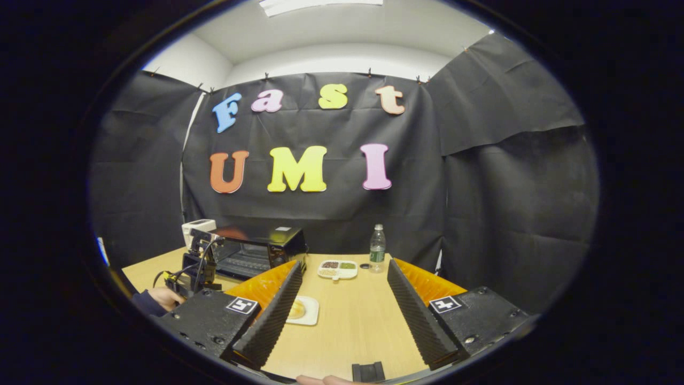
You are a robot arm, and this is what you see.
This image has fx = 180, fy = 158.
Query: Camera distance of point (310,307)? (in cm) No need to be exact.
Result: 38 cm
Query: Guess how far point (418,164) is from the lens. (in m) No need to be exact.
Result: 0.97 m
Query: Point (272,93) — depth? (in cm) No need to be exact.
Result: 96 cm
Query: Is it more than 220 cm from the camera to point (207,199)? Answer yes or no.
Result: No
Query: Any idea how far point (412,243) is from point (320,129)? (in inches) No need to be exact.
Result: 38 in
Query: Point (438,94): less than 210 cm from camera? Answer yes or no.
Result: Yes
